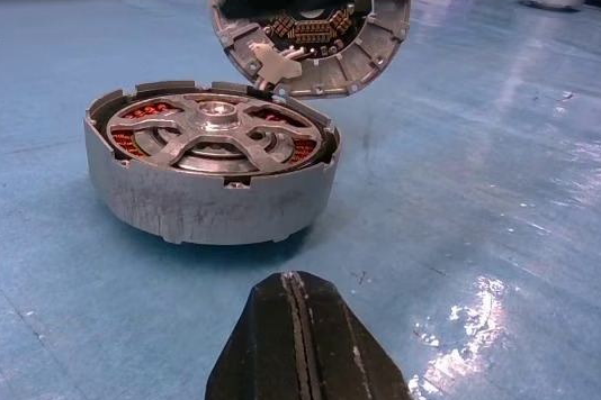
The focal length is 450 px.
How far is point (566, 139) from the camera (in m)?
0.275
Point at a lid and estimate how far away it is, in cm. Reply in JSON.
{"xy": [321, 53], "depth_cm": 19.4}
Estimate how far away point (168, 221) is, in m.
0.140
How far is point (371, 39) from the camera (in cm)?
19.1
